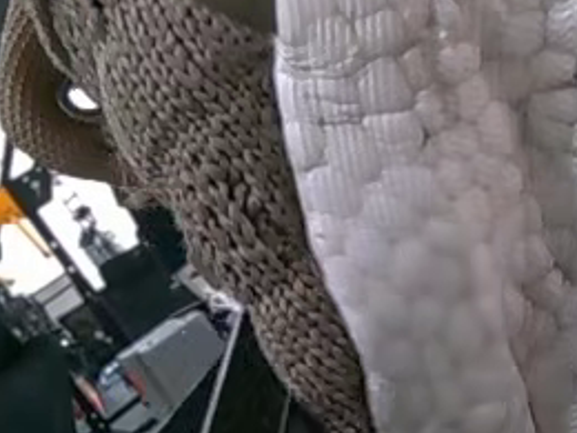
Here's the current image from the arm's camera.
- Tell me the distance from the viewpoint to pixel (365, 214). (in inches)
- It's roughly 2.6 in from the lens.
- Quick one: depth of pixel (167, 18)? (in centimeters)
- Looks like 7.2 cm.
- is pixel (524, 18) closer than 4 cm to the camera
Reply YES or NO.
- NO
